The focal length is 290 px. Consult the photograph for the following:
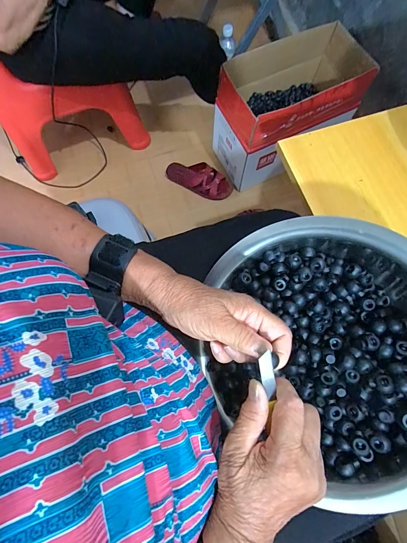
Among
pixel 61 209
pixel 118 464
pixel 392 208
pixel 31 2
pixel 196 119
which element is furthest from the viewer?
pixel 196 119

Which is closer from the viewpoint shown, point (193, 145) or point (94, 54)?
point (94, 54)

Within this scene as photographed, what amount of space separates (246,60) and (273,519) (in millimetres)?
951

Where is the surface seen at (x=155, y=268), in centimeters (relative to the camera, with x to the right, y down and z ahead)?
(-4.6, -0.3, 27.7)

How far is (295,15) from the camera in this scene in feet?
3.746

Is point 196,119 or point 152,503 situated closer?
point 152,503

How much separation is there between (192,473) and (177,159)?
0.943 m

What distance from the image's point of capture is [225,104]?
0.826 metres

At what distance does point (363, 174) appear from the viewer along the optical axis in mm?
422

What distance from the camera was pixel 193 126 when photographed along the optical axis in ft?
3.684

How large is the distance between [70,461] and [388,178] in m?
0.495

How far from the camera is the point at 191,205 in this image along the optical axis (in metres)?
1.007

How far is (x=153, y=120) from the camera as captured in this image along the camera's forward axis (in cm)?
112.5

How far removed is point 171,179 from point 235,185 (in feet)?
0.722

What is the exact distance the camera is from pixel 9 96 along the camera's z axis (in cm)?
72.9

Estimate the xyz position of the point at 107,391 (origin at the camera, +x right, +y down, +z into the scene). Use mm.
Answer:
(-62, 77, 185)

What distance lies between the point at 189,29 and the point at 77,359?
0.860 m

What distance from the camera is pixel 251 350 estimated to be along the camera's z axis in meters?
0.257

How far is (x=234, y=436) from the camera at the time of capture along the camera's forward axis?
237 mm

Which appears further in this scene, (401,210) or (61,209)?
(401,210)

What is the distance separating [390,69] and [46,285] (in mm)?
1162

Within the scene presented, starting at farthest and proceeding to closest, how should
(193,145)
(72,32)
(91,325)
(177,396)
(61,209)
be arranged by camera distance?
(193,145) → (72,32) → (61,209) → (177,396) → (91,325)

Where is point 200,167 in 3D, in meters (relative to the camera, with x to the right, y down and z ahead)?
(-0.010, -0.348, 0.960)
